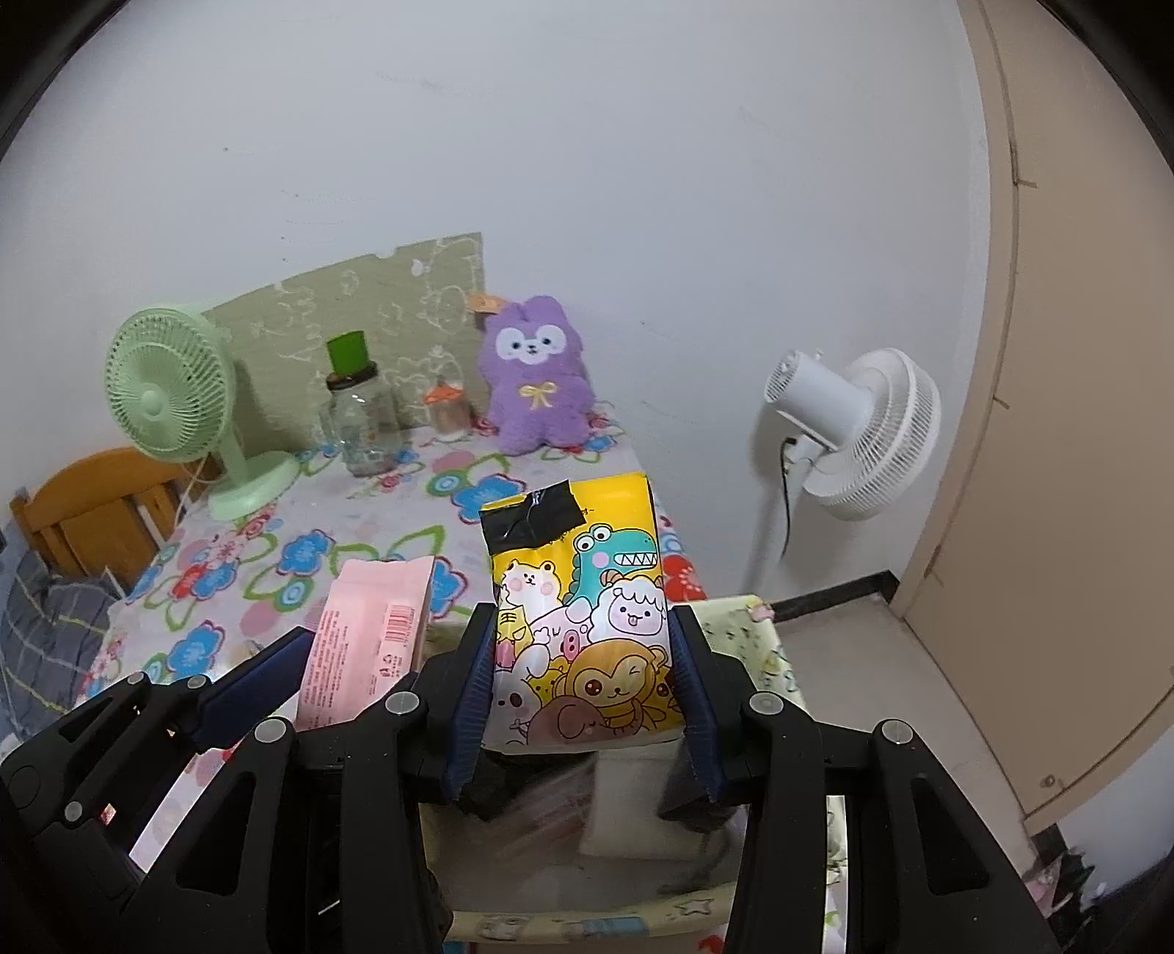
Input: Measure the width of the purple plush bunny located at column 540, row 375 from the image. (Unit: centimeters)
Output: ~13.1 centimeters
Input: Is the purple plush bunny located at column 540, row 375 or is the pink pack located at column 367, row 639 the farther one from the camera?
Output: the purple plush bunny
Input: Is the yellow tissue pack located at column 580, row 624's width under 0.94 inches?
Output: no
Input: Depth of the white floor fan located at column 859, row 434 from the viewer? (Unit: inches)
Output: ~22.4 inches
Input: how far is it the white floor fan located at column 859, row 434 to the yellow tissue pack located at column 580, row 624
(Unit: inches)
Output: ~24.8 inches
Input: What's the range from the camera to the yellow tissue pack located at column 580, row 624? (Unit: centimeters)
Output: ~10.4 centimeters
